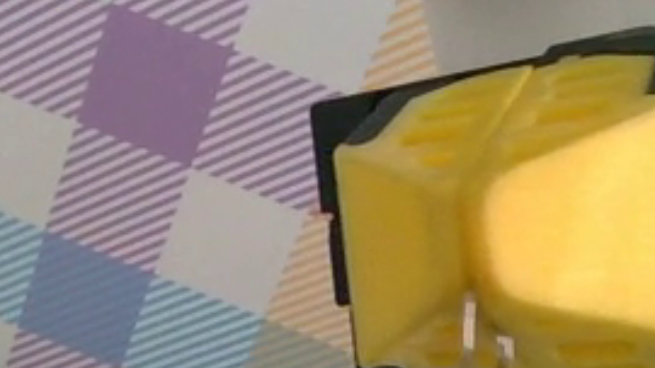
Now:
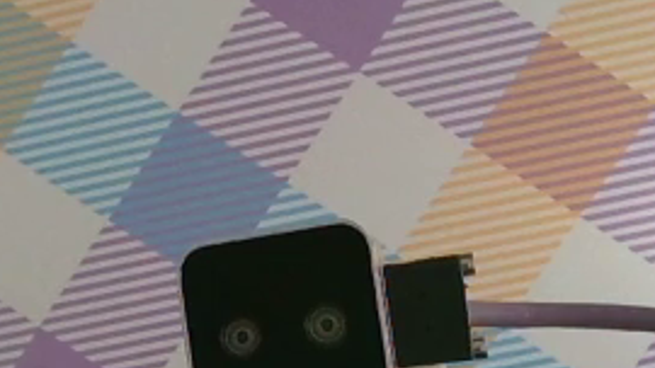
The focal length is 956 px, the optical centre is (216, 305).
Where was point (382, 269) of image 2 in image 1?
moved
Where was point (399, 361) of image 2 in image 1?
moved
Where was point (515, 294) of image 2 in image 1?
out of view
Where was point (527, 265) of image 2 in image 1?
out of view
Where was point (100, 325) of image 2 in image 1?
out of view
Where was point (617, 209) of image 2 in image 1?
out of view
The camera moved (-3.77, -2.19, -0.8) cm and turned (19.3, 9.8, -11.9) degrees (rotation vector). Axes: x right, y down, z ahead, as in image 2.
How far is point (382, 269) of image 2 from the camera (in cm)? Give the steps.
Same point in image 1: it moved, so can't triangulate
Estimated depth ≈ 19.7 cm
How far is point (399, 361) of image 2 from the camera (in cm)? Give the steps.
Same point in image 1: it moved, so can't triangulate
Estimated depth ≈ 19.6 cm
